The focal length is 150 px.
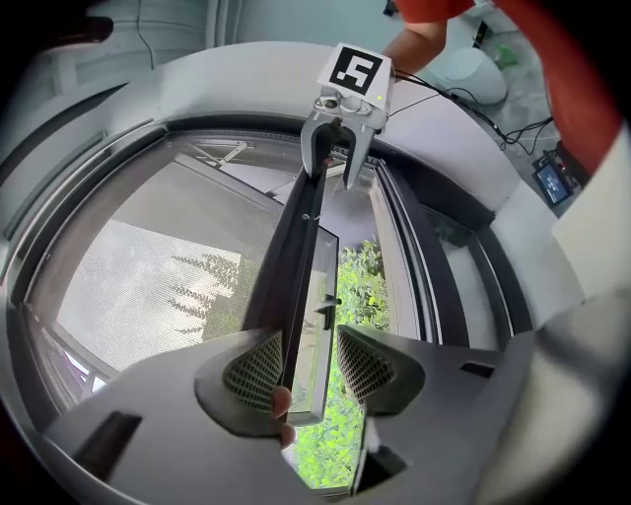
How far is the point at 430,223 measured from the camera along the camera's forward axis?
257 millimetres

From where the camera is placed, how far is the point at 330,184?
1.644 feet

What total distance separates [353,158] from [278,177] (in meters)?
0.377

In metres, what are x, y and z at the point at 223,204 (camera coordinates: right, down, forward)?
(-0.312, -0.160, 0.455)

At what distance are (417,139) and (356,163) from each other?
38.3cm

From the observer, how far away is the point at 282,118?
0.352m

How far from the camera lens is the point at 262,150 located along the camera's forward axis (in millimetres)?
405

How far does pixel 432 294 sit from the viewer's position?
0.147 meters

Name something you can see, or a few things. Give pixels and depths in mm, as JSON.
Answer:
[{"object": "bar", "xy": [302, 257], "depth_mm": 122}]

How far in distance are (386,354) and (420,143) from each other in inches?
22.95

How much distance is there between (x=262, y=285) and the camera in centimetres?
10.6

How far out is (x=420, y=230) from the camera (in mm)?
220

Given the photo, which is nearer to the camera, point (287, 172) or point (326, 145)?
point (326, 145)

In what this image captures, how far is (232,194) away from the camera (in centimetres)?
49.4

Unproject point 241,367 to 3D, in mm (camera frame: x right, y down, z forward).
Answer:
(-31, 49, 50)

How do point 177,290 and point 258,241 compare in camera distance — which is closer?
point 177,290

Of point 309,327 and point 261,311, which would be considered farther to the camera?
point 309,327

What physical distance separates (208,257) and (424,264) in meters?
0.474
